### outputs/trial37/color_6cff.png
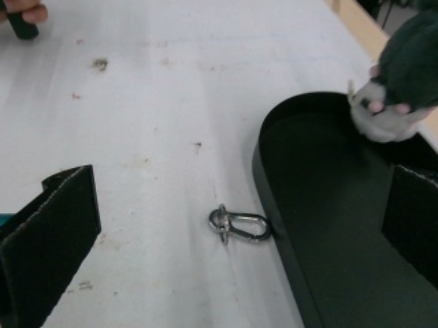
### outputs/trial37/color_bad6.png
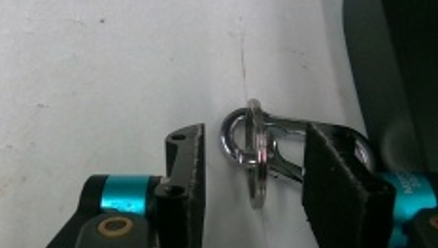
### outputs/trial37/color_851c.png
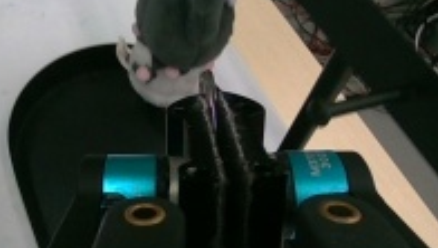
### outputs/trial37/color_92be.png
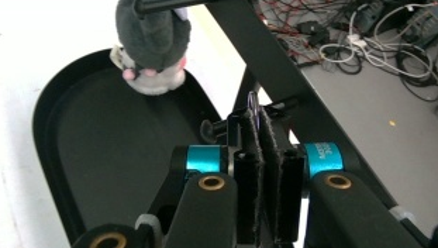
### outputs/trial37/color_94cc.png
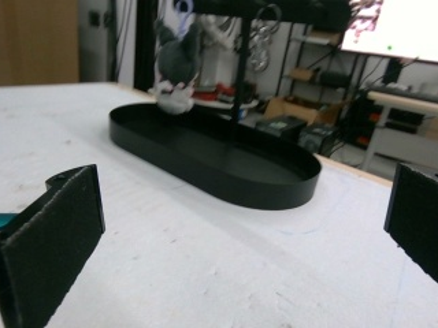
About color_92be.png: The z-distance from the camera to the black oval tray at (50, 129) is 28.6 centimetres.
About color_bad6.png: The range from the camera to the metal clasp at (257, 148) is 12.3 centimetres.
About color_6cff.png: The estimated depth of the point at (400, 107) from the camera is 22.3 centimetres.
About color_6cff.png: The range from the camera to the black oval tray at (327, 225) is 24.2 centimetres.
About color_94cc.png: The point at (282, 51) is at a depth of 323.7 centimetres.
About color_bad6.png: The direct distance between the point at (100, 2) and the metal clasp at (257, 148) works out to 7.6 centimetres.
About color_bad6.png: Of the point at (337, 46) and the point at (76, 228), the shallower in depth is the point at (76, 228).
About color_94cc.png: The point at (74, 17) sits 184.7 centimetres from the camera.
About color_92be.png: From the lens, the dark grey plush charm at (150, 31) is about 18.7 centimetres away.
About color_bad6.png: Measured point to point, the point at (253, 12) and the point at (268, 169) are 5.7 centimetres apart.
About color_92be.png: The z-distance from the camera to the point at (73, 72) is 30.2 centimetres.
